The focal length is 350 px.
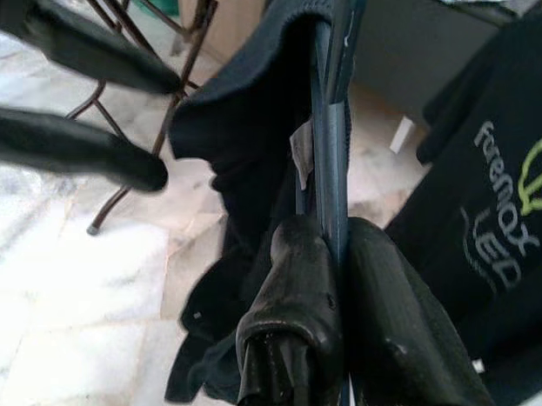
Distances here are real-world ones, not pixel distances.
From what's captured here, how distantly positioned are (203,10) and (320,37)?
919mm

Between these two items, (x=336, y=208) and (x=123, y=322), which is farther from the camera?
(x=123, y=322)

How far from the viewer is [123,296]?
858mm

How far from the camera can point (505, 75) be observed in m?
0.395

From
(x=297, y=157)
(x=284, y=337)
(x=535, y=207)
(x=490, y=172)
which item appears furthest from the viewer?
(x=490, y=172)

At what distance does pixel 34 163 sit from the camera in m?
0.131

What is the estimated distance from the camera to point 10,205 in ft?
3.213

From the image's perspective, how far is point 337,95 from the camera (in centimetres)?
7.8

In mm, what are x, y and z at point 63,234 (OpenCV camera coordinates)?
(-551, 84, 943)

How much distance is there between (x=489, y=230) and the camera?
39.4 centimetres

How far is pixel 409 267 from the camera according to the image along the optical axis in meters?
0.069

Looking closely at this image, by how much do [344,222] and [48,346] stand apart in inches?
35.76

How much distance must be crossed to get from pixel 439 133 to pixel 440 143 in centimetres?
1.6

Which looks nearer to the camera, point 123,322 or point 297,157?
point 297,157

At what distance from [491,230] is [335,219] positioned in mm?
389

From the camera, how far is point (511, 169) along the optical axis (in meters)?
0.370

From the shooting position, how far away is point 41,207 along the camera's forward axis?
0.987 m

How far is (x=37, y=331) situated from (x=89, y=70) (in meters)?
0.835

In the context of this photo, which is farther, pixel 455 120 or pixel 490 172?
pixel 455 120

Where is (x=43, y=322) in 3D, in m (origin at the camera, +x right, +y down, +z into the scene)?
(-0.512, 0.271, 0.802)

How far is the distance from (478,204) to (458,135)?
0.358ft

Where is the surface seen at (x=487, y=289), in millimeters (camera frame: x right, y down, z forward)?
(239, 95, 388)

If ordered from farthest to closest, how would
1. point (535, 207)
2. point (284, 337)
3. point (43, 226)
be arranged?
point (43, 226) → point (535, 207) → point (284, 337)
